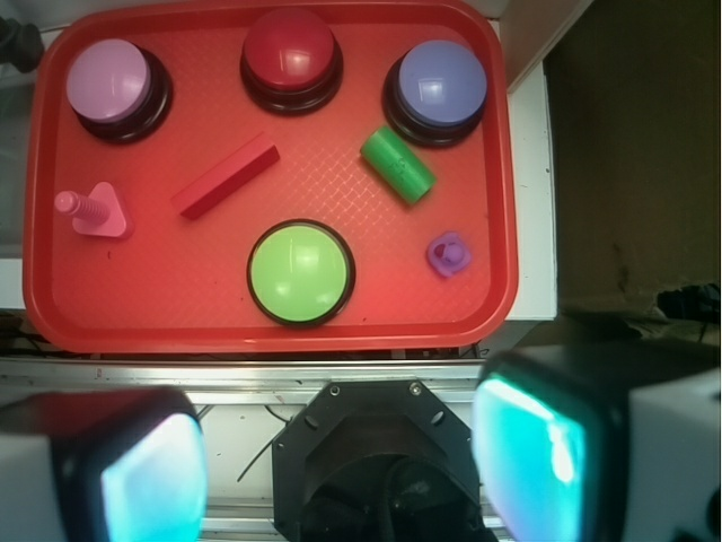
Depth to the pink peg, please.
[A] 0.085 meters
[B] 0.048 meters
[C] 0.153 meters
[D] 0.273 meters
=> [D] 0.273 meters
What is the longest measurement of the long narrow red bar?
[A] 0.044 meters
[B] 0.091 meters
=> [B] 0.091 meters
Need to know how long the green cylinder is before moving on.
[A] 0.061 meters
[B] 0.116 meters
=> [A] 0.061 meters
Can the hand, opened 0.05 meters, get around the green cylinder?
[A] No
[B] Yes
=> [B] Yes
Does the green button @ column 301, row 272 measure wider than 0.04 meters across?
[A] Yes
[B] No
=> [A] Yes
will need to grip the small purple duck, how wide is it
[A] 0.018 meters
[B] 0.030 meters
=> [B] 0.030 meters
How wide is the long narrow red bar from the gripper's point of view?
=> 0.024 meters.
What's the distance to the red button @ column 291, row 59 from the camera position?
[A] 0.133 meters
[B] 0.280 meters
[C] 0.030 meters
[D] 0.064 meters
=> [B] 0.280 meters
